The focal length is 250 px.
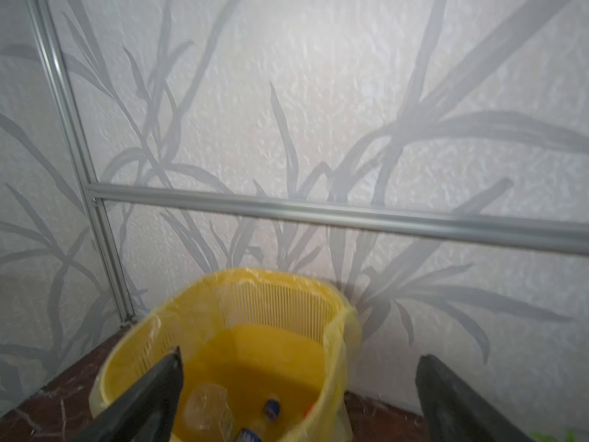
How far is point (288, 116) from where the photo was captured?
0.447 meters

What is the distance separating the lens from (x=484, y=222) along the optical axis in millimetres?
358

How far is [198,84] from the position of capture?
0.494 m

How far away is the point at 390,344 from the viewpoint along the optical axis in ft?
1.663

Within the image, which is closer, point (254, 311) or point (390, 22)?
point (390, 22)

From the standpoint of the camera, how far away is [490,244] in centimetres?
38.7

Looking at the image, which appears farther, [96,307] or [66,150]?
[96,307]

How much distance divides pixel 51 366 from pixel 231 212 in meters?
0.635

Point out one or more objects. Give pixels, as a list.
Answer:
- clear bottle (206, 409)

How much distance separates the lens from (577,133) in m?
0.313

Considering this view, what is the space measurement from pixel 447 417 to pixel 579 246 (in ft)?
1.358

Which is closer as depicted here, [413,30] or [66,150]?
[413,30]

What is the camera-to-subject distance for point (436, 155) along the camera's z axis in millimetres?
379

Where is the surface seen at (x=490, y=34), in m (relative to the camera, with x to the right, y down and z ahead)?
(0.250, -0.222, 0.316)

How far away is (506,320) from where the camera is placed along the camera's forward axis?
0.411 meters

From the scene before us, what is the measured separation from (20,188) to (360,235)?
30.29 inches

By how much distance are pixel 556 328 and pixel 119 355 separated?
617mm

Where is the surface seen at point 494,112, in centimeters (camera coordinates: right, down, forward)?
(27.3, -13.9, 33.7)
